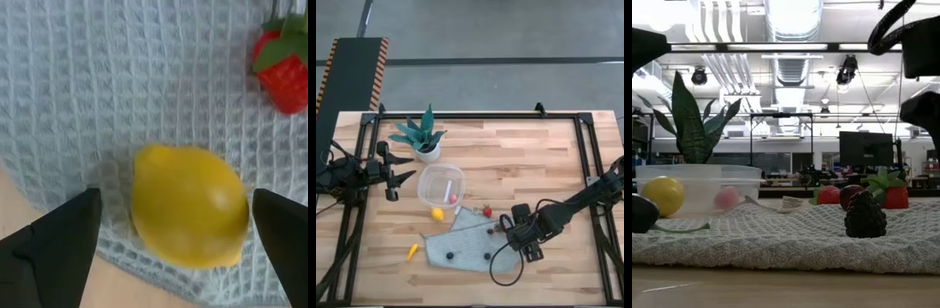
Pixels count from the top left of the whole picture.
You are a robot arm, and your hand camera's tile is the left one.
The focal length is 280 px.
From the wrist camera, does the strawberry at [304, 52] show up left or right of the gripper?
right
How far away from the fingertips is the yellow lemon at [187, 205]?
1.5 centimeters
